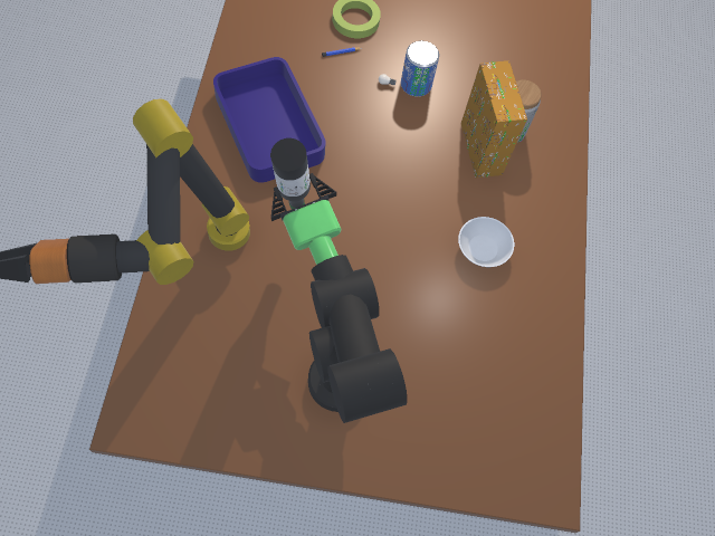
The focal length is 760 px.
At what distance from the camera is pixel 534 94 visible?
160.5cm

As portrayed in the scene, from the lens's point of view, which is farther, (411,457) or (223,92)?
(223,92)

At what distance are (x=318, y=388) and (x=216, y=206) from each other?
15.23 inches

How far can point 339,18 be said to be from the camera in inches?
71.22

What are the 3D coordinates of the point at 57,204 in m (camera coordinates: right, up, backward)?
(-1.010, 0.213, -2.559)

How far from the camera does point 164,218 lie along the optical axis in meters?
1.174

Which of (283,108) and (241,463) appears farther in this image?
(283,108)

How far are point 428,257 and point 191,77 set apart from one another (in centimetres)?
161.1

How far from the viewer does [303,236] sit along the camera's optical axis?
132.3 centimetres

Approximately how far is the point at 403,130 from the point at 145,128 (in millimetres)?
715

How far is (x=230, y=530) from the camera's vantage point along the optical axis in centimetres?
215.7

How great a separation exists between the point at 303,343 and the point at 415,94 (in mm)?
651

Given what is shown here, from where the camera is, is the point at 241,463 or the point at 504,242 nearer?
the point at 241,463

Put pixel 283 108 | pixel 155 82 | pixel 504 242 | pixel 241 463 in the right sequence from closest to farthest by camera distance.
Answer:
1. pixel 241 463
2. pixel 504 242
3. pixel 283 108
4. pixel 155 82

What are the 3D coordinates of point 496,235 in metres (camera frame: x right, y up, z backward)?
(0.293, 0.069, -1.602)

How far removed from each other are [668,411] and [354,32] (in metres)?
1.535

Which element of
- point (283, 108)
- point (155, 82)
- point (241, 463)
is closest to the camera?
point (241, 463)

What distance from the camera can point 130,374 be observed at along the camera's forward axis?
1.431m

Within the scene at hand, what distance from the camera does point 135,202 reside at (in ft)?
8.476

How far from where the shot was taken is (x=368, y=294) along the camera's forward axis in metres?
1.275

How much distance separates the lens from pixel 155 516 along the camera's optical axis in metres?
2.160

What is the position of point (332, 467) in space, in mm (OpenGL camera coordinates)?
(-46, -363, -1384)

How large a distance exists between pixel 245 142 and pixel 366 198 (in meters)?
0.297
